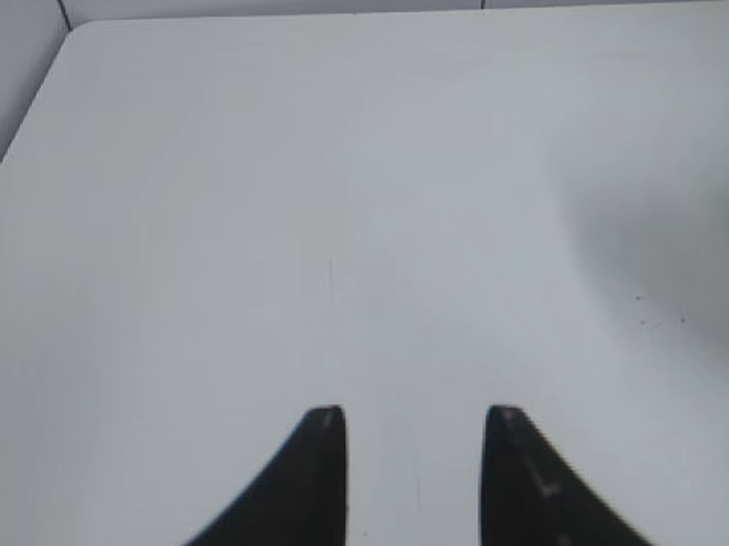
the point at (661, 31) camera range:
65.3 centimeters
the point at (678, 320) camera range:
44.1 centimeters
the point at (286, 193) camera range:
53.3 centimeters
the point at (162, 488) camera range:
38.7 centimeters
the point at (99, 190) camera range:
54.5 centimeters
the point at (615, 444) camera range:
38.9 centimeters
range to the point at (297, 377):
42.8 centimeters
